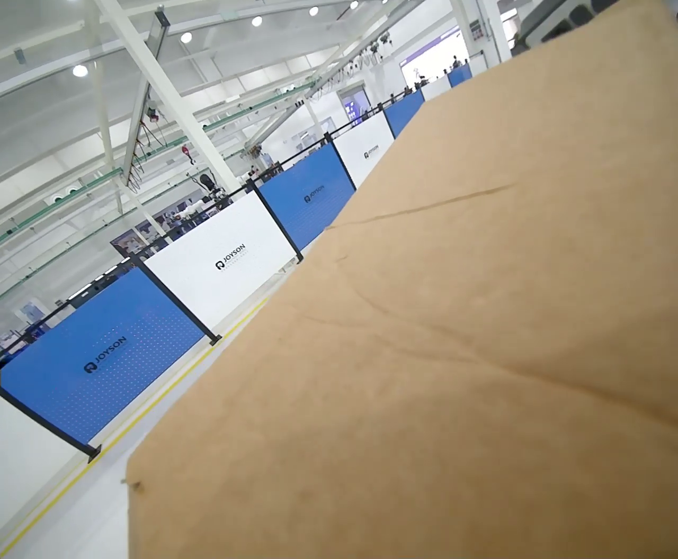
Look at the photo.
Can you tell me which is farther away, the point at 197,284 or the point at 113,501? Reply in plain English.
The point at 197,284 lies farther out.
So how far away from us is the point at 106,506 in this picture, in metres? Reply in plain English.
Approximately 1.5 meters.
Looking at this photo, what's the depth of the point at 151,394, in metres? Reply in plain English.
2.4 meters, roughly.
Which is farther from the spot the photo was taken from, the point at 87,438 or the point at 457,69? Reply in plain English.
The point at 457,69 is further away.
